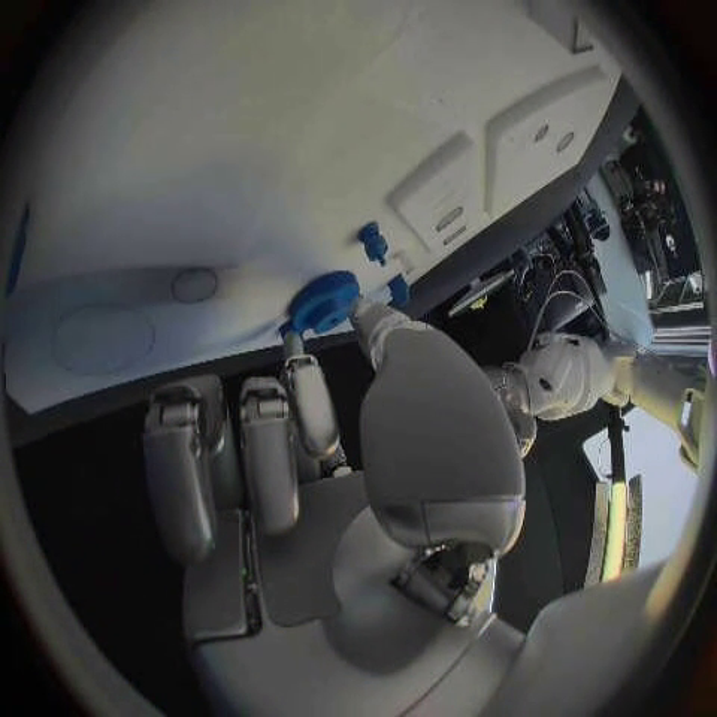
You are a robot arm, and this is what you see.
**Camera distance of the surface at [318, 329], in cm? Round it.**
16 centimetres

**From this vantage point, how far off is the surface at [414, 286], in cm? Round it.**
28 centimetres

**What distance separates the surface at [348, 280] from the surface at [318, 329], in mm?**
42 millimetres

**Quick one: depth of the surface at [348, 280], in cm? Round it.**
15 centimetres

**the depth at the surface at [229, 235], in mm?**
67 millimetres

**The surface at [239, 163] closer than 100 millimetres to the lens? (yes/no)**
Yes

